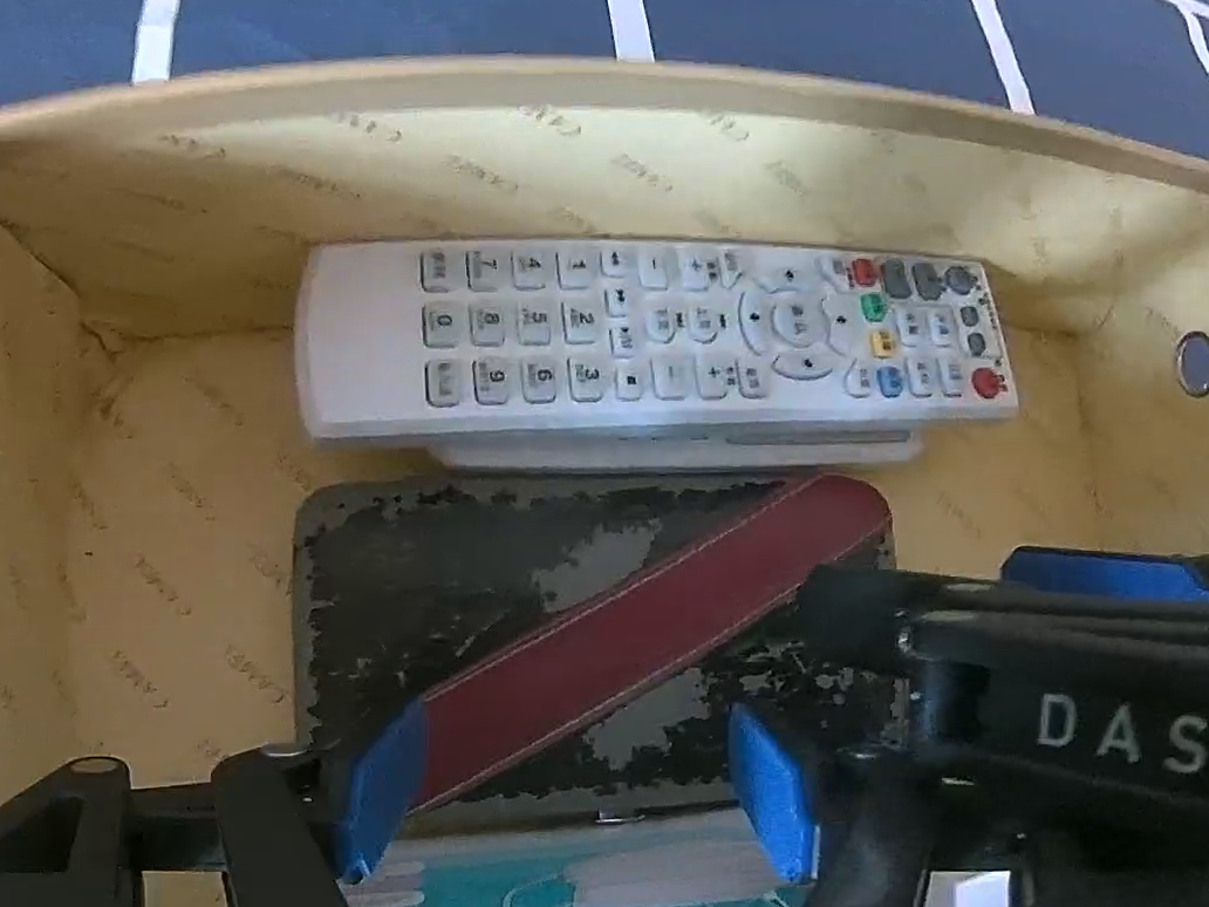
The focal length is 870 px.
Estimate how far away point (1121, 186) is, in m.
0.164
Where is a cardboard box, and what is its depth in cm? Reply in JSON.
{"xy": [87, 469], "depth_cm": 20.3}
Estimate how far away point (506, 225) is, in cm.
18.2
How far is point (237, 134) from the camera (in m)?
0.131
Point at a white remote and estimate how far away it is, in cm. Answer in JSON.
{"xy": [504, 352], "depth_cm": 18.1}
